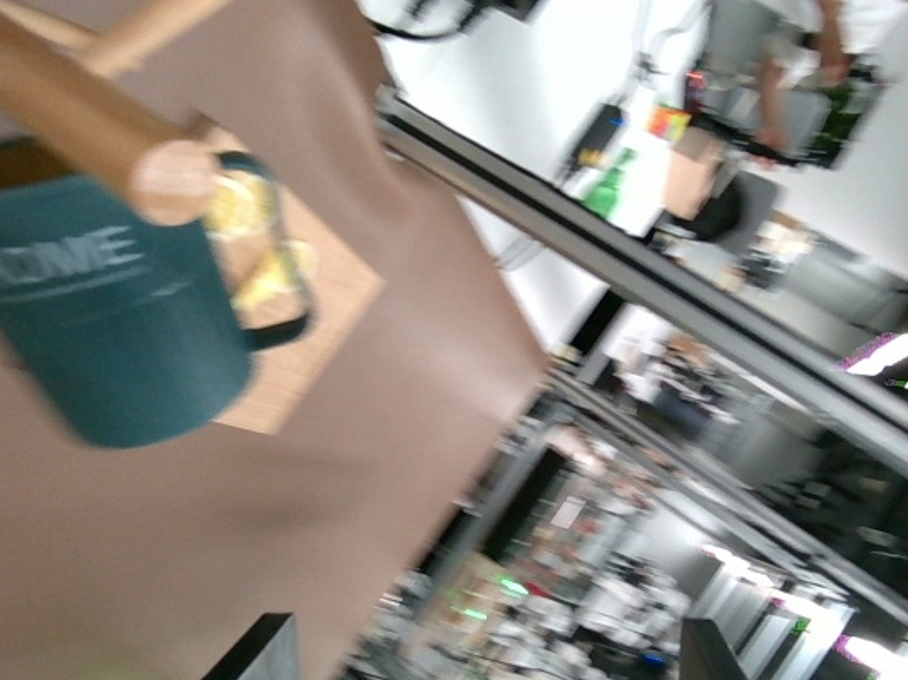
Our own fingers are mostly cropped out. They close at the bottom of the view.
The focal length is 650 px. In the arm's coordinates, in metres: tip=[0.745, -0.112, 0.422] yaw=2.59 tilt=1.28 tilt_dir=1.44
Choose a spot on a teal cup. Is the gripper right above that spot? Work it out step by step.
Teal cup: pixel (112, 309)
Going straight down, the gripper lands at: (81, 333)
Error right in the image ≈ 0.012 m
Error up in the image ≈ 0.002 m
Image right, in the arm's axes = (cos(yaw), sin(yaw)) = (cos(2.59), sin(2.59)) = (-0.852, 0.524)
Image up, in the arm's axes = (-sin(yaw), cos(yaw)) = (-0.524, -0.852)
Move = error right × image right + error up × image up = 0.012 × (-0.852, 0.524) + 0.002 × (-0.524, -0.852) = (-0.011, 0.005) m
Target = tip + move = (0.745, -0.112) + (-0.011, 0.005) = (0.734, -0.107) m
Distance to move = √((-0.011)² + 0.005²) = 0.012 m
Lined up (within 0.02 m)? 0.012 < 0.02, so yes
